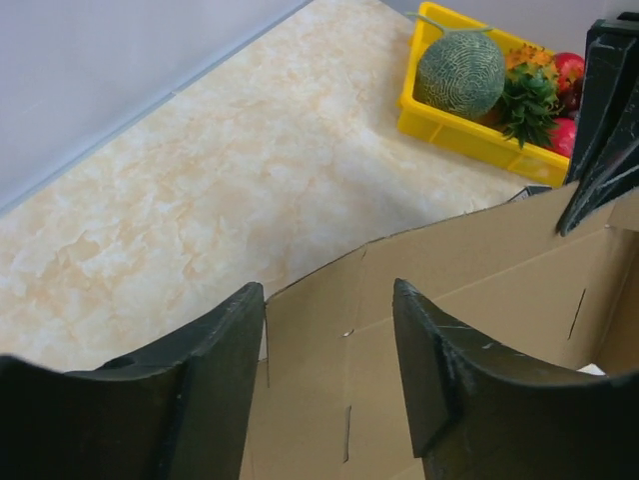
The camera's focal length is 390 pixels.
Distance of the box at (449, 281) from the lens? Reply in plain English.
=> The box at (449, 281) sits 9.5 inches from the camera.
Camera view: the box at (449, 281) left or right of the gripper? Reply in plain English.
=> Relative to the gripper, the box at (449, 281) is on the right.
